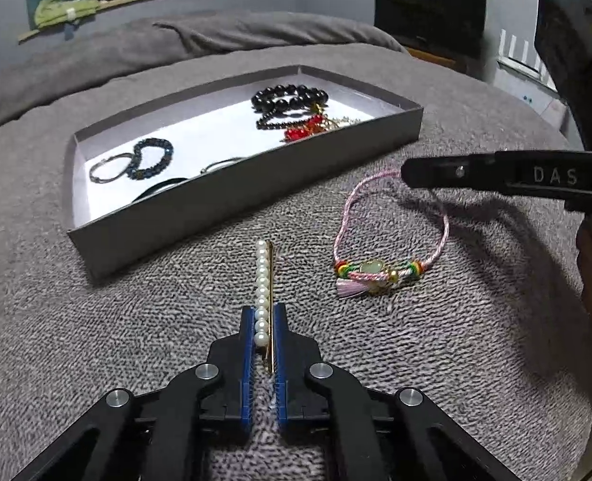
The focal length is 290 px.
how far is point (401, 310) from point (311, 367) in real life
Best guess: 0.057 metres.
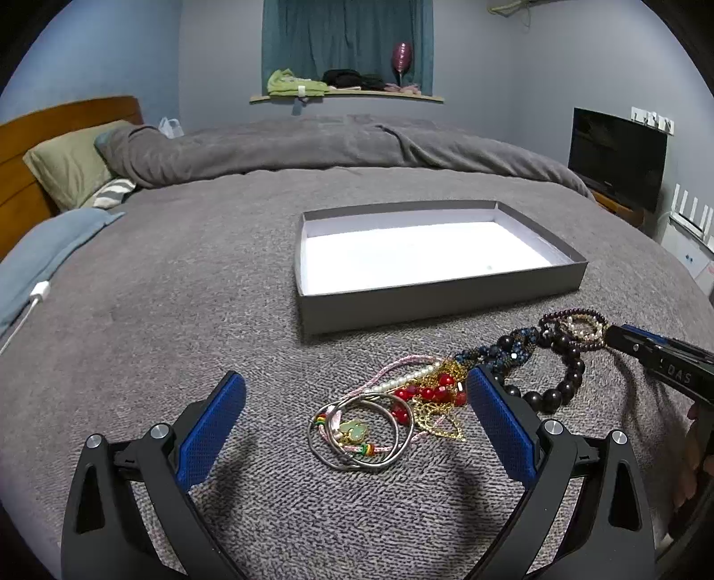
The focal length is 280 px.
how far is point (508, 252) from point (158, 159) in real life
Best guess: 1.052 metres.
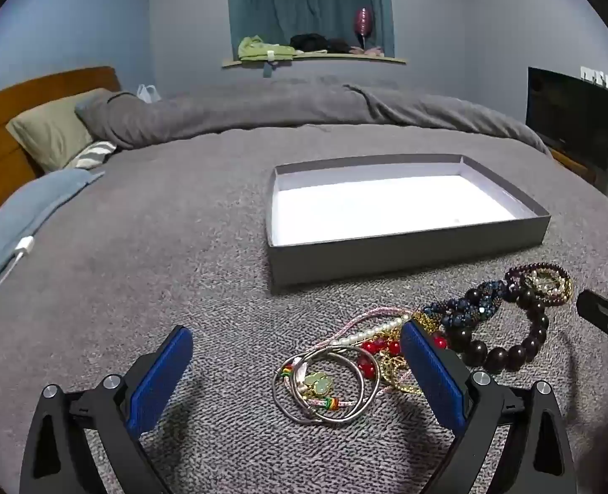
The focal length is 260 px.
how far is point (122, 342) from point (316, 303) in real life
Best guess: 0.148 metres.
